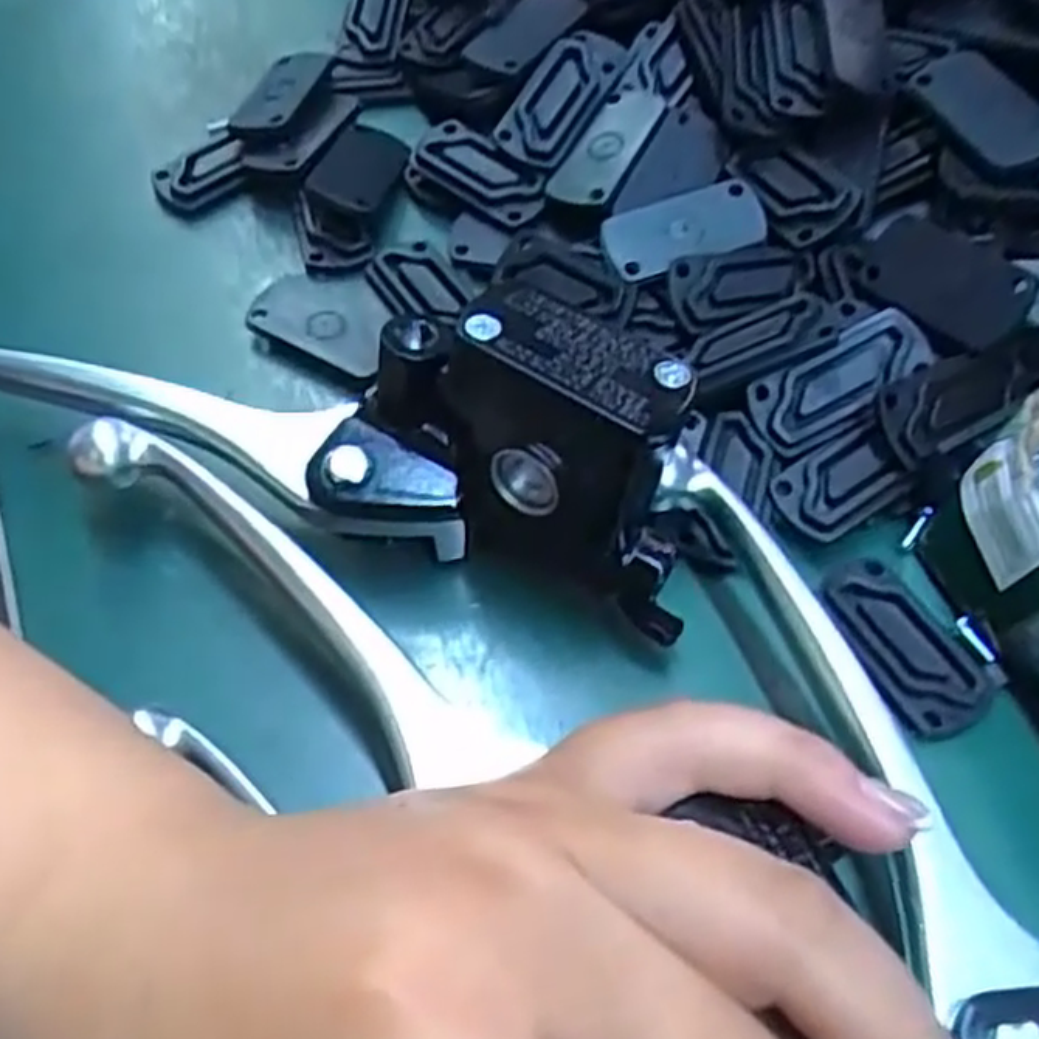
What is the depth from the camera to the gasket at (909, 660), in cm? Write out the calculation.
Opposite edges: (828, 574), (974, 724)
Physical size across the view ≈ 5.3 cm
Apparent size = √((974 - 828)² + (724 - 574)²) = 209 px
Focal length ≈ 1050 px
Depth = focal length × physical size / apparent size = 1050 × 5.3 / 209 = 26.6 cm
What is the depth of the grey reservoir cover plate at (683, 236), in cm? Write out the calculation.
Opposite edges: (606, 254), (761, 204)
Physical size across the view ≈ 4.9 cm
Apparent size = √((761 - 606)² + (254 - 204)²) = 163 px
Depth = focal length × physical size / apparent size = 1050 × 4.9 / 163 = 31.6 cm
